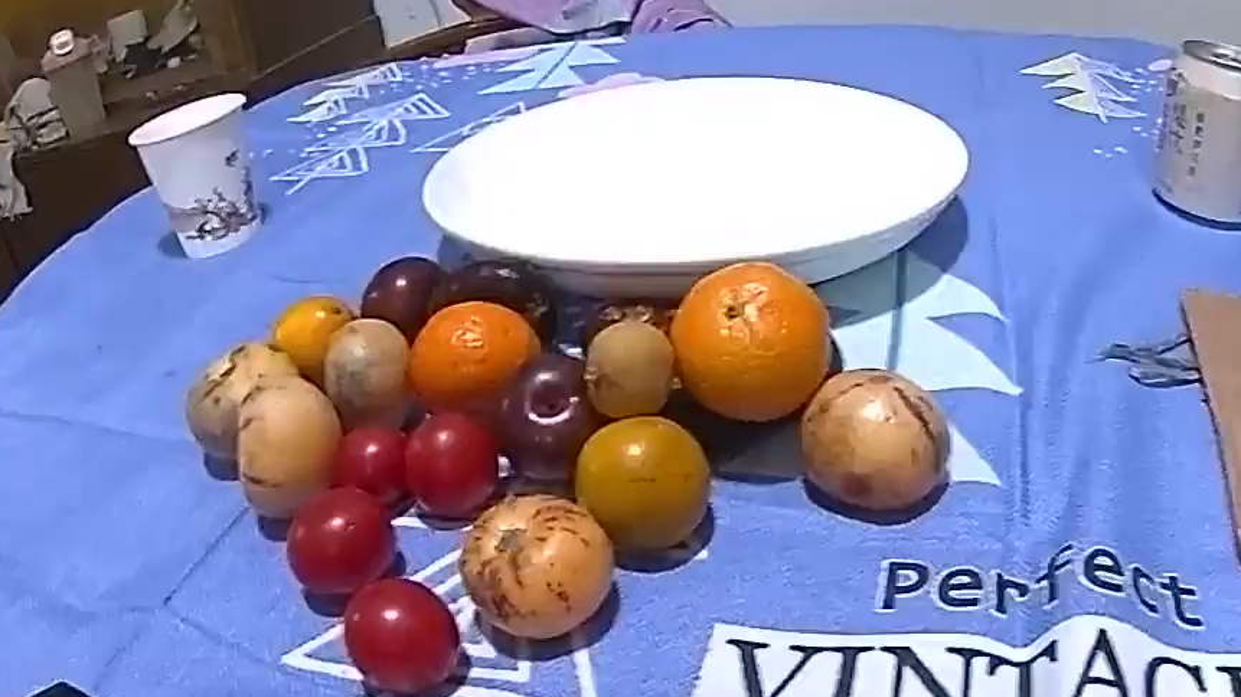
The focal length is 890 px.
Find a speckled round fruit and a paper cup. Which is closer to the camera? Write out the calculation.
Speckled round fruit: at (643, 475), depth ≈ 23.8 cm
Paper cup: at (193, 151), depth ≈ 42.2 cm
Depths: 23.8 < 42.2
Closer: speckled round fruit
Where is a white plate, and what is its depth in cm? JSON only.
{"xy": [626, 190], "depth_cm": 44.0}
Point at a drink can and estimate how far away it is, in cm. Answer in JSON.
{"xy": [1220, 131], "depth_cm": 36.6}
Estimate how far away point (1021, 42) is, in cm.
64.9
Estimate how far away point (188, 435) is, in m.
0.323
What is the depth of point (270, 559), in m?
0.264
